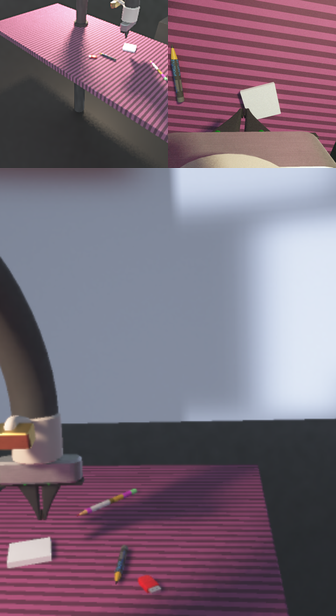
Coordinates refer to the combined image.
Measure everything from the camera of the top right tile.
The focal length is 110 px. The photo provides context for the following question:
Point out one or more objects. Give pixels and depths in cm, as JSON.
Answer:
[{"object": "tile", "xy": [261, 100], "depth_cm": 20.9}, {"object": "pen", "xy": [176, 76], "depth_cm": 18.9}]

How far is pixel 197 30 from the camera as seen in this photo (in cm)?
17.9

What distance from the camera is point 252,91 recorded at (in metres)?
0.203

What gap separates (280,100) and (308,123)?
82 millimetres

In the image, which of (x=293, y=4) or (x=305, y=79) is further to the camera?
(x=305, y=79)

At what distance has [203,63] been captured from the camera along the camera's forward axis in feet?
0.636

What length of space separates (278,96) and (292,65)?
6.3cm

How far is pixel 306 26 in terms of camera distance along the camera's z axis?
182mm

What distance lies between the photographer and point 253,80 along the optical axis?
8.10 inches

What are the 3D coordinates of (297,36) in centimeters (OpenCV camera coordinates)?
(7.4, -7.8, 18.6)

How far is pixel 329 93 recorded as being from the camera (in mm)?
218

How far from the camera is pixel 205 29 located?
0.179 meters

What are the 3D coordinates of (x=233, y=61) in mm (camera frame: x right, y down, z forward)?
(-31, -38, 195)

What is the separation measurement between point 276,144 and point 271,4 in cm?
18.8

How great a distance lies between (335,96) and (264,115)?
0.142 metres

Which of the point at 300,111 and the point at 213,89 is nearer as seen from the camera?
the point at 213,89

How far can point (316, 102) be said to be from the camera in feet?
0.734
